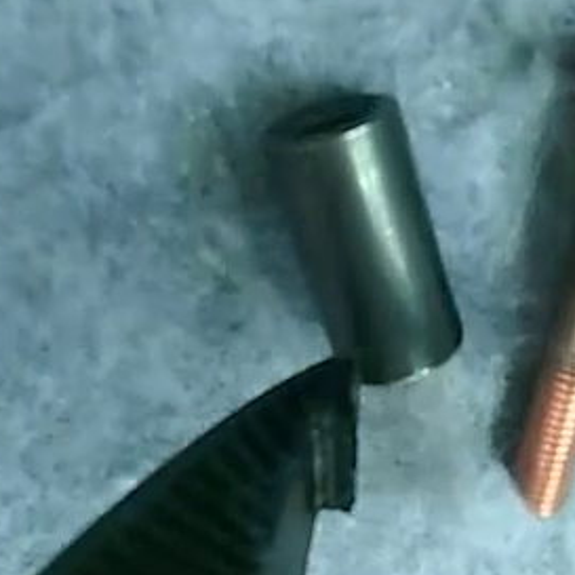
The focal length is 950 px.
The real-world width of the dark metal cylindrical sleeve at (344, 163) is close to 0.017 m.
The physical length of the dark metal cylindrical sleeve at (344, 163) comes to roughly 0.037 m.
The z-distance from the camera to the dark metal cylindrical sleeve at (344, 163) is 0.112 m.
